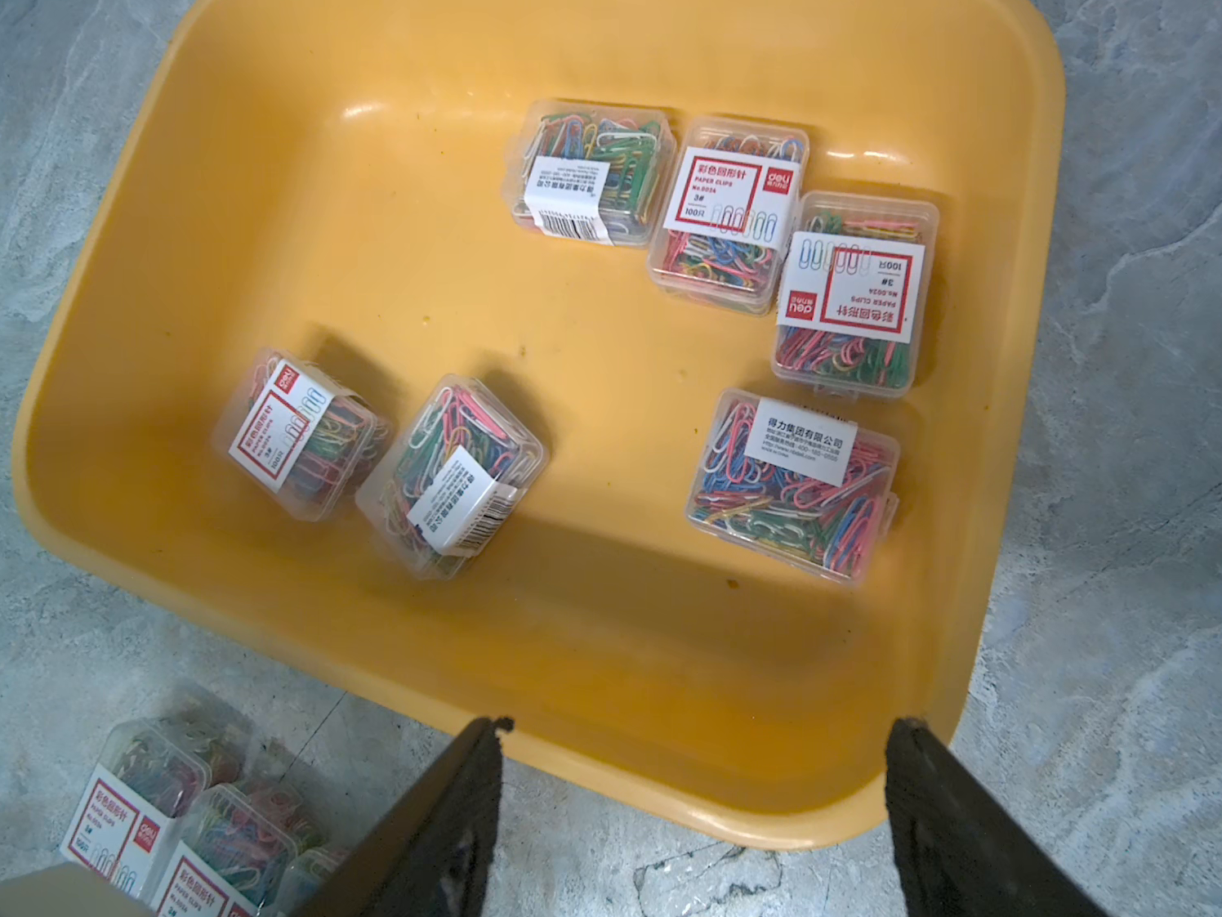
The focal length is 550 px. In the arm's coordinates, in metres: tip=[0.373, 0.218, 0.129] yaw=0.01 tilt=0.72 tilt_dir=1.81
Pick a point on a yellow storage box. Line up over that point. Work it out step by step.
Yellow storage box: pixel (244, 234)
Spot straight below the gripper: (751, 660)
Error right in the picture ≈ -0.254 m
Error up in the picture ≈ 0.188 m
Picture right, in the arm's axes = (cos(yaw), sin(yaw)) = (cos(0.01), sin(0.01)) = (1.000, 0.010)
Picture up, in the arm's axes = (-sin(yaw), cos(yaw)) = (-0.010, 1.000)
Move = error right × picture right + error up × picture up = -0.254 × (1.000, 0.010) + 0.188 × (-0.010, 1.000) = (-0.256, 0.185) m
Target = tip + move = (0.373, 0.218) + (-0.256, 0.185) = (0.117, 0.403) m
Distance to move = √((-0.256)² + 0.185²) = 0.316 m
Already lined up (within 0.02 m)? 0.316 ≥ 0.02, so no
